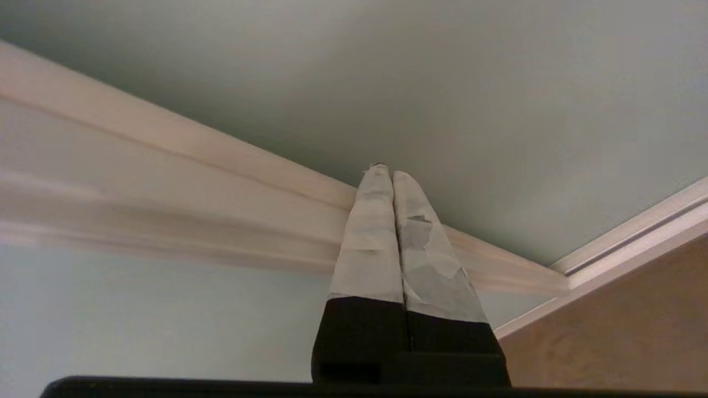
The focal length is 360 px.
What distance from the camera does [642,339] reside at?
54.6 cm

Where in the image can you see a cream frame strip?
[221, 161]

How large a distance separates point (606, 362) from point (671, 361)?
0.080 meters

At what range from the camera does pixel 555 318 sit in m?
0.612

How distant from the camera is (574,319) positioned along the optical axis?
598 mm

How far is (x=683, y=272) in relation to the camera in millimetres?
541

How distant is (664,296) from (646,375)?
4.81 inches

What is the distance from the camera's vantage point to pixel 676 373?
515mm

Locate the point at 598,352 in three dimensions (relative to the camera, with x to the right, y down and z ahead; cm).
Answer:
(38.7, 24.7, 56.9)

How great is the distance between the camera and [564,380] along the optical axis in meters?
0.569

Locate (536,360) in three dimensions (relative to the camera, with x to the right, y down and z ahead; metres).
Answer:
(0.308, 0.279, 0.613)

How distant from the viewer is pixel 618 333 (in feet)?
1.844

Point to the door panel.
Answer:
(442,83)

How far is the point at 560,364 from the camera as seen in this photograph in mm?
593
